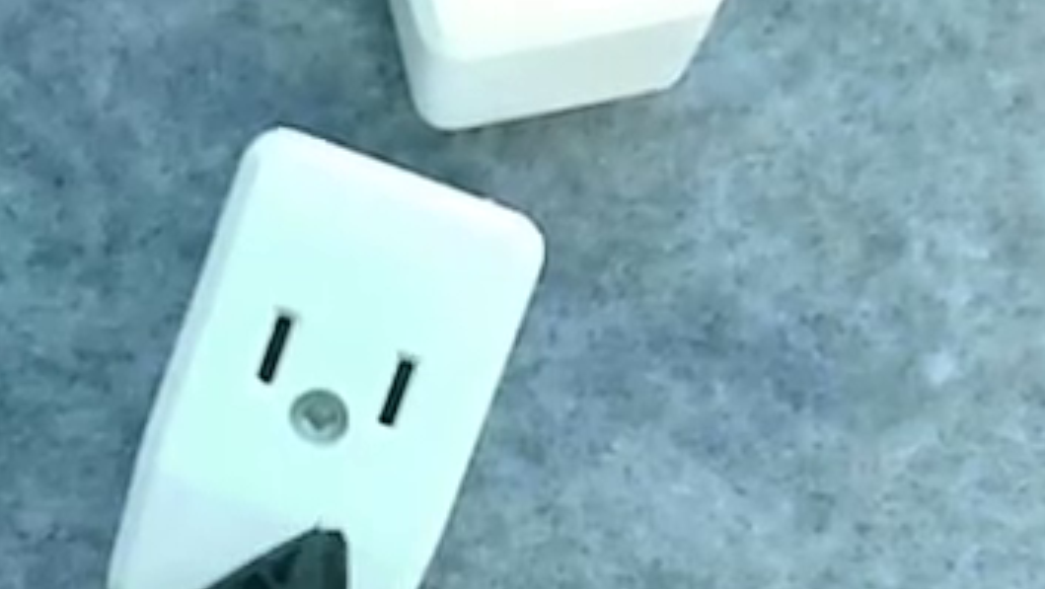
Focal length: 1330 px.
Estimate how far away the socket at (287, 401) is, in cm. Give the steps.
Actual span ≈ 3.1 cm
Edge pixels: (170, 360), (466, 466)
Span in the image = sqrt((466 - 170)^2 + (466 - 360)^2) = 314 px
Depth = focal length * actual span / span in the image = 1330 * 3.1 / 314 = 13.1 cm
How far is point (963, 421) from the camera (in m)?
0.158
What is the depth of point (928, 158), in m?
0.160
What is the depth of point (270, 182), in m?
0.130
